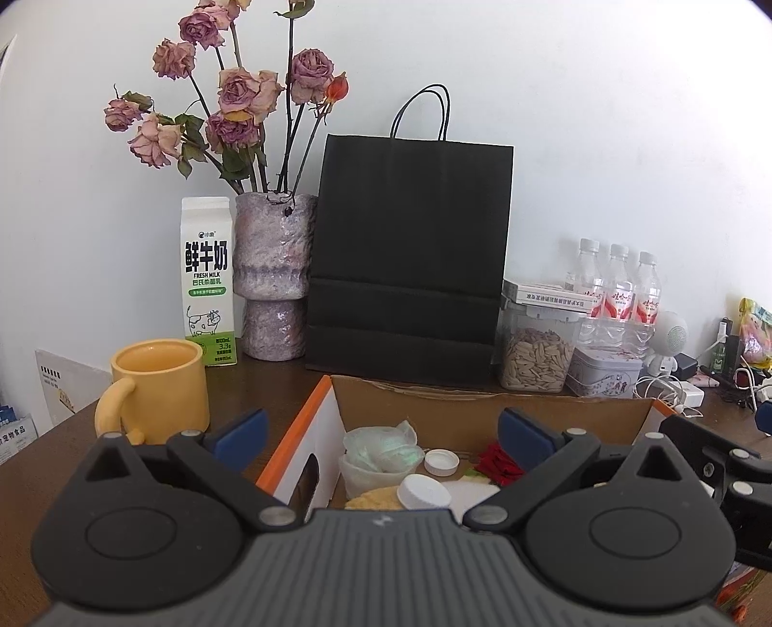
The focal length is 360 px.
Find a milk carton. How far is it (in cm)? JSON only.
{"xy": [208, 280], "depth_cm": 43.5}
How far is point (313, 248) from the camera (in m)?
0.470
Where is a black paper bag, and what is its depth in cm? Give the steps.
Position in the image: (409, 251)
Opposite edges: (316, 221), (505, 243)
Size in the image = sqrt((505 - 316)^2 + (243 - 221)^2) = 190 px
Real size: about 24.9 cm
Distance = focal length * real size / size in the image = 360 * 24.9 / 190 = 47.2 cm
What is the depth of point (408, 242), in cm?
45.5
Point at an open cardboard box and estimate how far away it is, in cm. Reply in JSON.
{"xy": [482, 410], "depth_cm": 29.5}
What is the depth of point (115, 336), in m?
0.662
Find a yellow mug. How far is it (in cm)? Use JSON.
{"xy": [159, 386], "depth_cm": 25.8}
